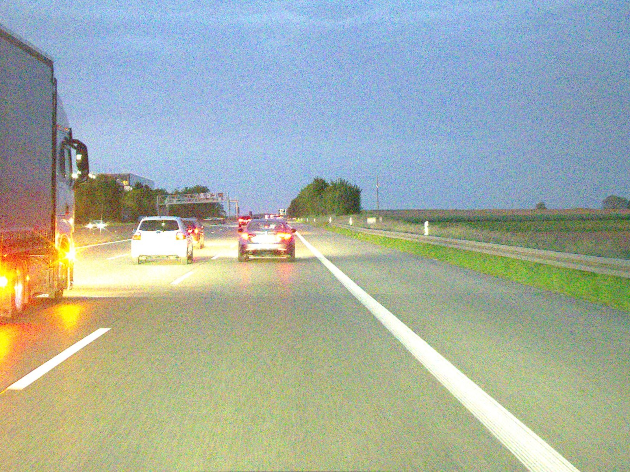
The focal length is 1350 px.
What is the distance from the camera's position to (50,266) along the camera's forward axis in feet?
69.3

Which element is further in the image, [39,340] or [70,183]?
[70,183]

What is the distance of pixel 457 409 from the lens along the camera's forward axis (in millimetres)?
10609

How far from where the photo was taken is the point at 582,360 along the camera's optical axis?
1424 centimetres

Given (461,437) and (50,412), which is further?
(50,412)

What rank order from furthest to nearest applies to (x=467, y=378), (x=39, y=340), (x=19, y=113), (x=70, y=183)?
(x=70, y=183) > (x=19, y=113) > (x=39, y=340) > (x=467, y=378)

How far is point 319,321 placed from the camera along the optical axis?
19.2 metres

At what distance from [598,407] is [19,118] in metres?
10.3

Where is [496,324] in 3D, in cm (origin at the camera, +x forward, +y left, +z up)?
(1885, -252, -123)

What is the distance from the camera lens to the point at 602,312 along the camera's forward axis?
2122 centimetres

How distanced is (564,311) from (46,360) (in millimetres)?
10062

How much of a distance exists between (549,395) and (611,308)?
1129cm

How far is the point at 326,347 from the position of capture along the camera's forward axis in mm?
15438

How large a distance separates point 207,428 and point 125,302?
13478 millimetres

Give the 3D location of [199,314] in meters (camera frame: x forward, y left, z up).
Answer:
(20.20, 1.72, -1.17)

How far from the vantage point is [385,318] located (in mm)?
19594

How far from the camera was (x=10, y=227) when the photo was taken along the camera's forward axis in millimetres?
17690

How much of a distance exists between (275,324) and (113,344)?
140 inches

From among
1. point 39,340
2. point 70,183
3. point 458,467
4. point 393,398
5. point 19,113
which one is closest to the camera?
point 458,467

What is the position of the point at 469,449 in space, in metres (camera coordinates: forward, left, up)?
(8.78, -1.00, -1.38)

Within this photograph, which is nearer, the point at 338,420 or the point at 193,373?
the point at 338,420

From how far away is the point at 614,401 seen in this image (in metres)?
11.1

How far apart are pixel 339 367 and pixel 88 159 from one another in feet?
33.8
